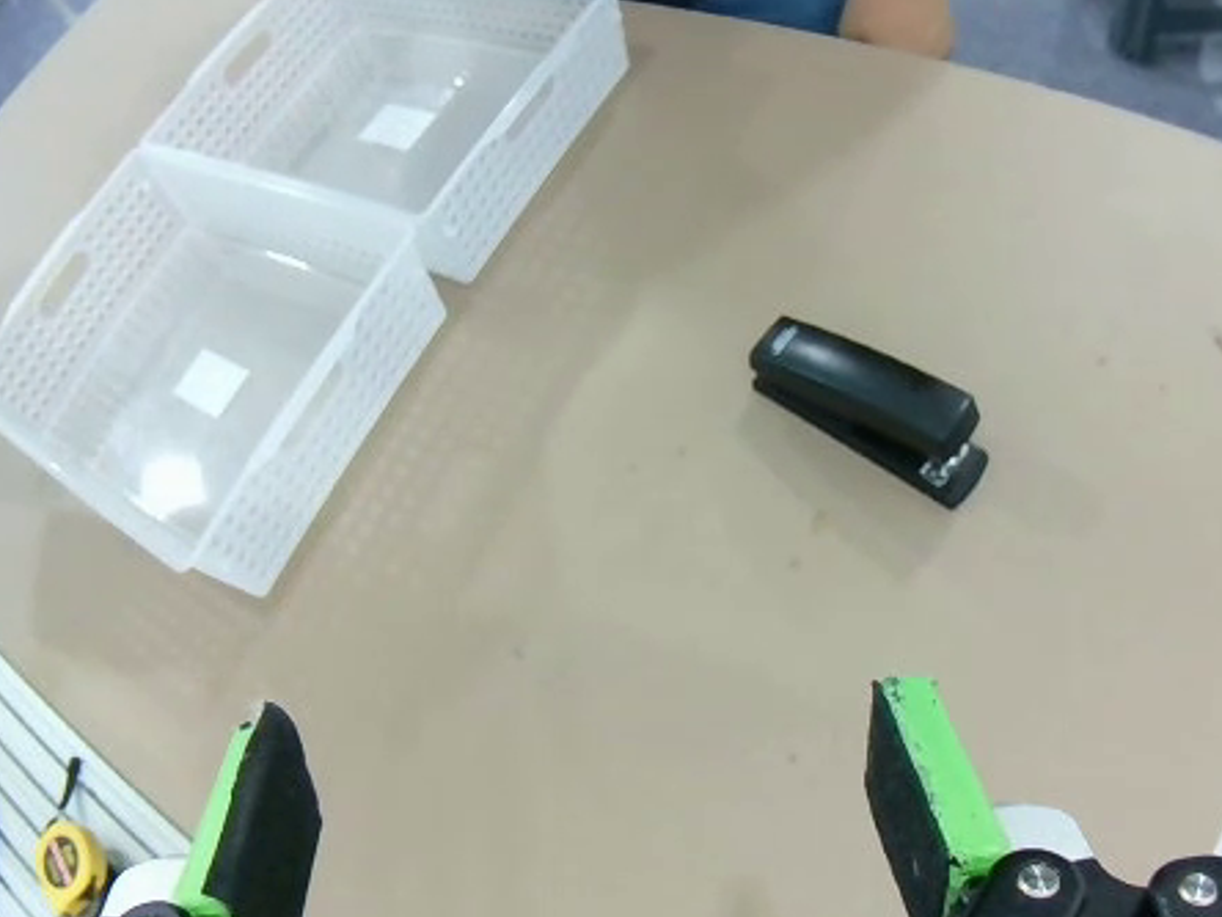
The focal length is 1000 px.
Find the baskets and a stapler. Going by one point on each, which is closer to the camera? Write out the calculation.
Baskets: at (342, 455), depth ≈ 52.1 cm
Stapler: at (871, 411), depth ≈ 42.8 cm
Depths: 42.8 < 52.1
Closer to the camera: stapler
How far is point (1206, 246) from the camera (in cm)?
47.9
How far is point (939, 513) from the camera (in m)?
0.449
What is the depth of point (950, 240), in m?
0.512
